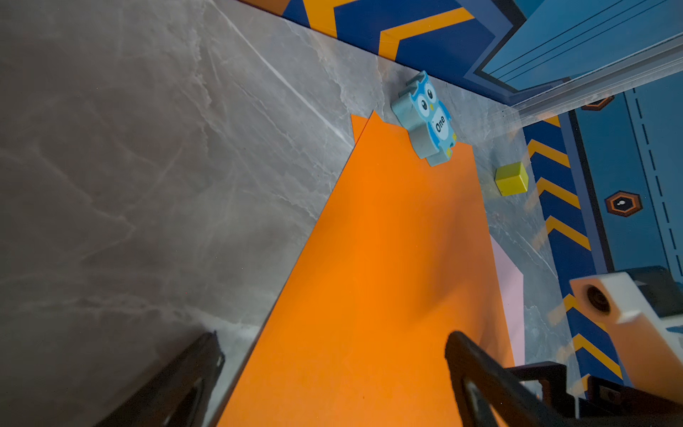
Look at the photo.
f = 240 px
If the arm drove the camera straight at either of the blue owl toy or the small yellow cube at (511, 174) at the same speed, which would leave less time to stop before impact? The blue owl toy.
Going from the top of the image toward the bottom, which do you get to later: the blue owl toy or the small yellow cube at (511, 174)? The small yellow cube.
Would the small yellow cube at (511, 174) take up more of the picture if it were relocated to the blue owl toy's position? Yes.
Suppose a haze effect is added that grows stronger toward the top of the picture; which of the small yellow cube at (511, 174) or the blue owl toy looks hazier? The blue owl toy.
